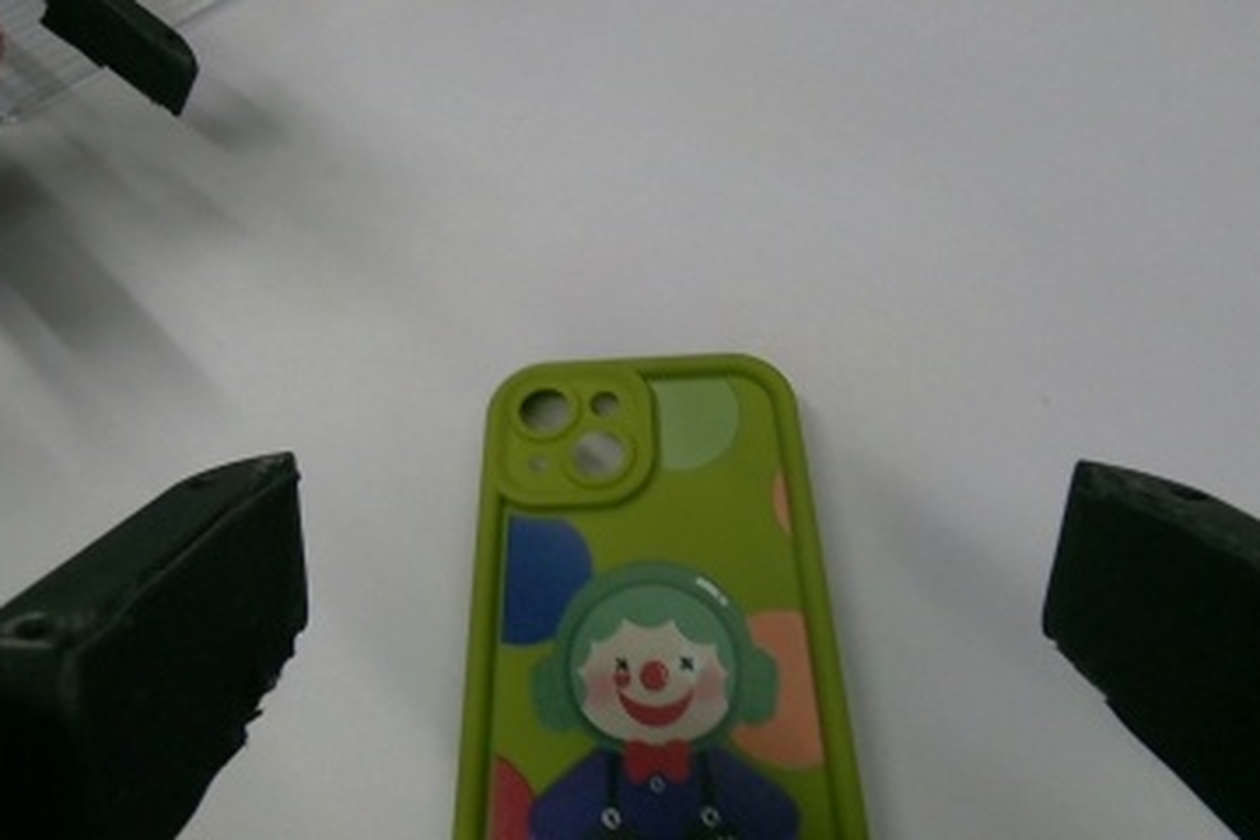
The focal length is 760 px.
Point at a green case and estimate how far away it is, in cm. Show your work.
Pixel: (656, 722)
Opposite edges: (474, 598), (827, 598)
Size in the image = 827 − 474 = 353 px
Physical size ≈ 7.4 cm
Depth = focal length × physical size ÷ size in the image = 760 × 7.4 ÷ 353 = 15.9 cm
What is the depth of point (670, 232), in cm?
22.5
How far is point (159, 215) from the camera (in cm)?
25.5
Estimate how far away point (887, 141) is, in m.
0.235
